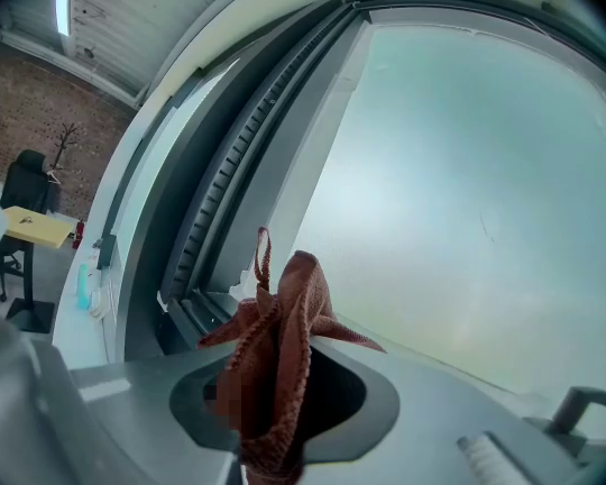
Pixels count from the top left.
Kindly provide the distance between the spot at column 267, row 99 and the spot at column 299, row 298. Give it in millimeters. 218 mm.
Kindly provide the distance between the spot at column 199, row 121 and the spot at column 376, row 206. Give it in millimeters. 216 mm.
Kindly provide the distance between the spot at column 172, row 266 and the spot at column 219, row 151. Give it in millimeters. 133 mm.
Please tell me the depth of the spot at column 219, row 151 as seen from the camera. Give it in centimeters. 15.9 cm.
